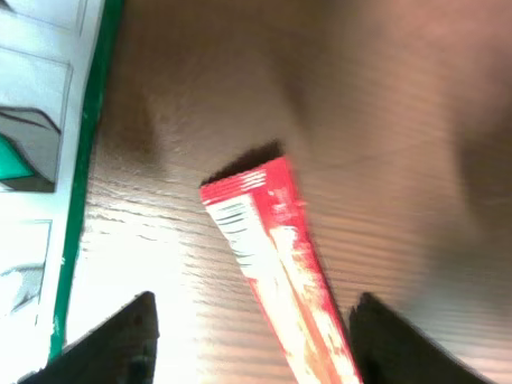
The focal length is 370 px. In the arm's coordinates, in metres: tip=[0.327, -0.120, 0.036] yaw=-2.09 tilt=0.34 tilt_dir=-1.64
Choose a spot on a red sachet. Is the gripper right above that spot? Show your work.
Red sachet: at (251, 200)
Where the gripper would land: (210, 232)
Gap right in the picture: about 0.015 m
Gap up in the picture: about 0.013 m
Picture right, in the arm's axes = (cos(yaw), sin(yaw)) = (cos(-2.09), sin(-2.09)) = (-0.496, -0.868)
Picture up, in the arm's axes = (-sin(yaw), cos(yaw)) = (0.868, -0.496)
Move = gap right * picture right + gap up * picture up = 0.015 * (-0.496, -0.868) + 0.013 * (0.868, -0.496) = (0.004, -0.019) m
New position = tip + move = (0.327, -0.120) + (0.004, -0.019) = (0.331, -0.139) m
Length of the move = sqrt(0.004^2 + (-0.019)^2) = 0.019 m
Lined up (within 0.02 m)? 0.019 < 0.02, so yes
